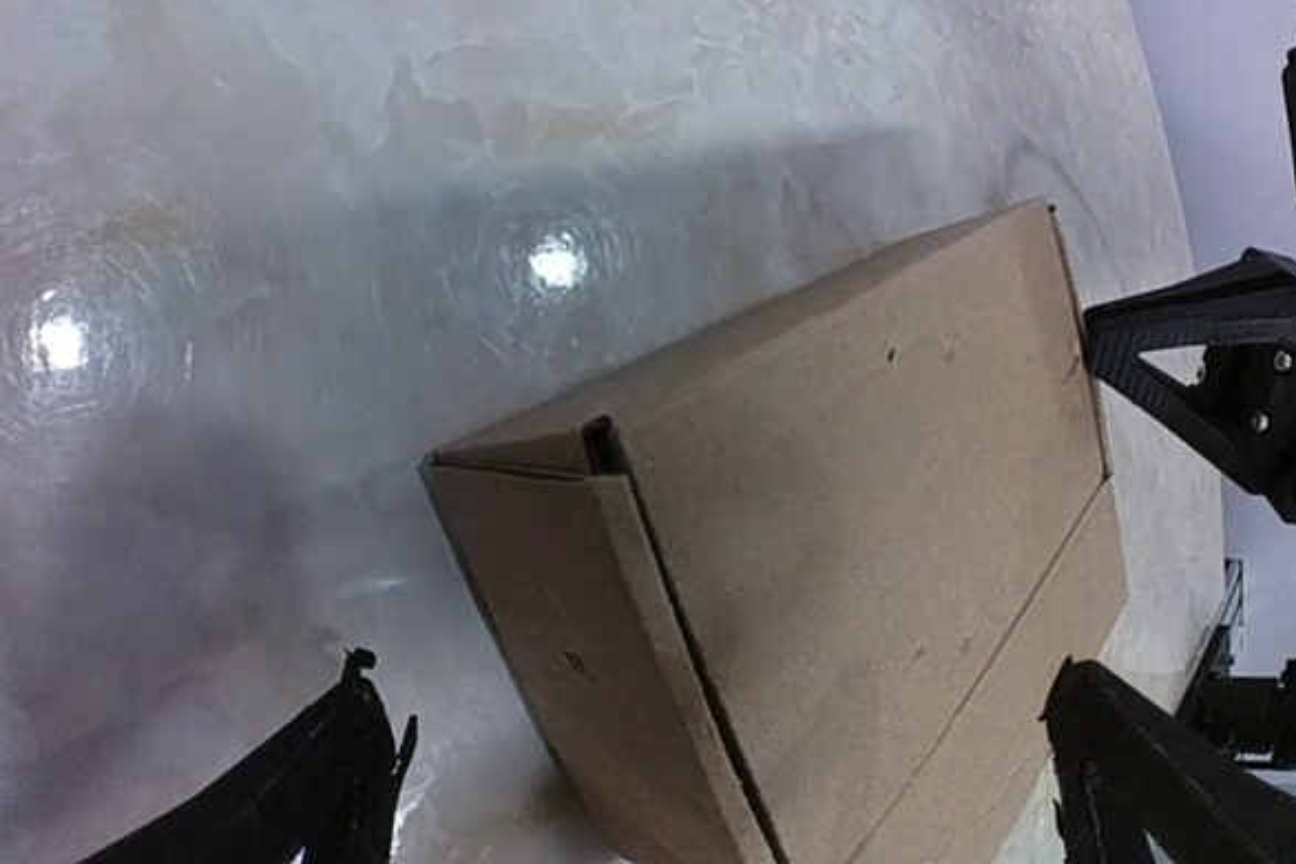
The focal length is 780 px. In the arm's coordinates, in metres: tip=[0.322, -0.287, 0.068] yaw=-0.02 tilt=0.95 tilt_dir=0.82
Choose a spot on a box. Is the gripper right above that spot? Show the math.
Box: at (839, 533)
Going straight down, the gripper lands at: (666, 706)
Error right in the image ≈ 0.035 m
Error up in the image ≈ 0.023 m
Image right, in the arm's axes = (cos(yaw), sin(yaw)) = (cos(-0.02), sin(-0.02)) = (1.000, -0.020)
Image up, in the arm's axes = (-sin(yaw), cos(yaw)) = (0.020, 1.000)
Move = error right × image right + error up × image up = 0.035 × (1.000, -0.020) + 0.023 × (0.020, 1.000) = (0.035, 0.022) m
Target = tip + move = (0.322, -0.287) + (0.035, 0.022) = (0.357, -0.265) m
Length of the move = √(0.035² + 0.022²) = 0.041 m
Lined up (within 0.02 m)? 0.041 ≥ 0.02, so no
